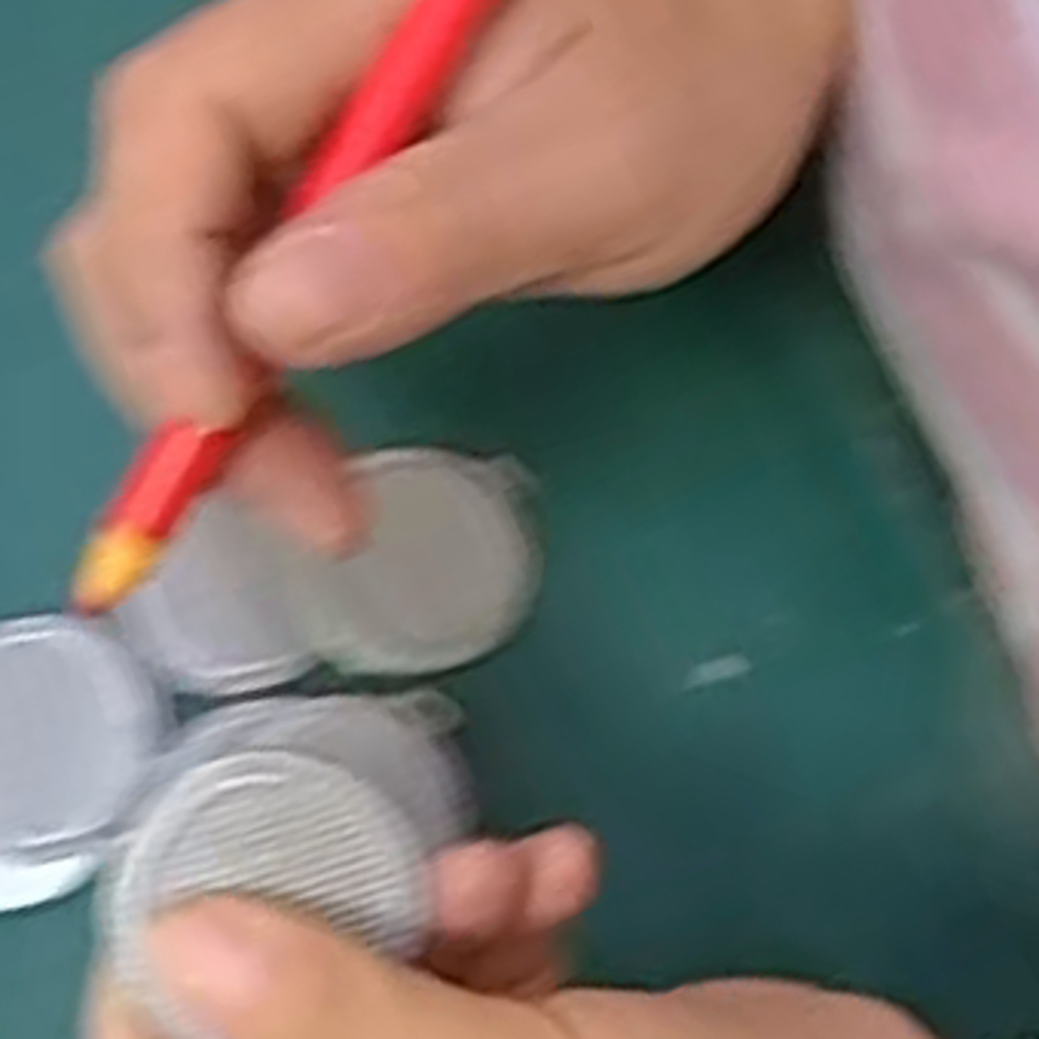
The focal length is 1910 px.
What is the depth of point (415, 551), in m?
0.341
